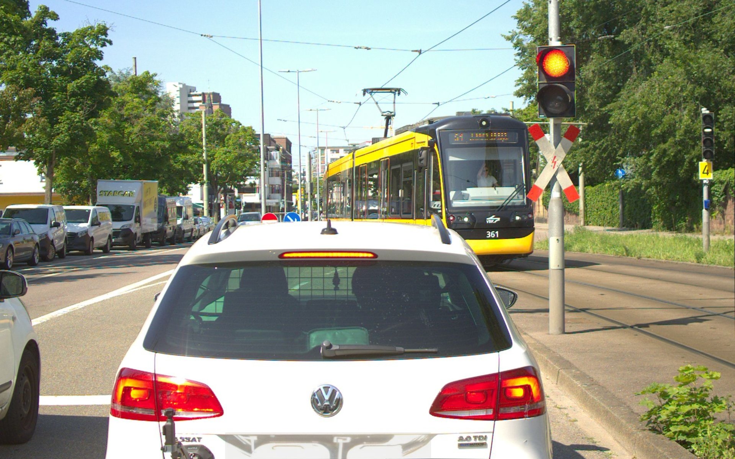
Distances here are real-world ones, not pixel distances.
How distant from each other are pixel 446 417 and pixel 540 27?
2205 inches

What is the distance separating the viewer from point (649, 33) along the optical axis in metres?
54.9

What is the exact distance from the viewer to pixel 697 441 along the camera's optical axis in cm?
761

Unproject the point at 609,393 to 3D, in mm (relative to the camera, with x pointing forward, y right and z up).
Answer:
(9741, 1813, -1242)

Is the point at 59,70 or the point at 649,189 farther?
the point at 649,189

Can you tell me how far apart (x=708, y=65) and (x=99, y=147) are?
82.7ft

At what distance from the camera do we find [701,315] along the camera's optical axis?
16.1 meters

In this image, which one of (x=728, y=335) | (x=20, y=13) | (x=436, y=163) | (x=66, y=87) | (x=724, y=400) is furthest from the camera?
(x=66, y=87)

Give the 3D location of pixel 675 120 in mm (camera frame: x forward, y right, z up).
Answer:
(51984, 12305, 4102)

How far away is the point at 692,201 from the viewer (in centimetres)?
5401

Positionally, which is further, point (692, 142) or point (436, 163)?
point (692, 142)

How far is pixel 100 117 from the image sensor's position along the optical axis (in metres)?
56.4

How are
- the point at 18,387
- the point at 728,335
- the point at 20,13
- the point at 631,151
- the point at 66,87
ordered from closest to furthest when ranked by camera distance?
the point at 18,387, the point at 728,335, the point at 20,13, the point at 66,87, the point at 631,151

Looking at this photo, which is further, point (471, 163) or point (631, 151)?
point (631, 151)

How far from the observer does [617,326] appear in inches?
585

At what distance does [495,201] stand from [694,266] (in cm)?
457

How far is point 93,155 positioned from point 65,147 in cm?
818

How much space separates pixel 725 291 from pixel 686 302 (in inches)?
103

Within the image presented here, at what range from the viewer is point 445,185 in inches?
1169

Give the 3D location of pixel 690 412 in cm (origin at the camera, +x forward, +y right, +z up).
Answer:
(775, 192, -110)

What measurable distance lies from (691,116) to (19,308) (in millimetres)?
45872

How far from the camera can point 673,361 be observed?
451 inches

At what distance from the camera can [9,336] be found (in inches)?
306
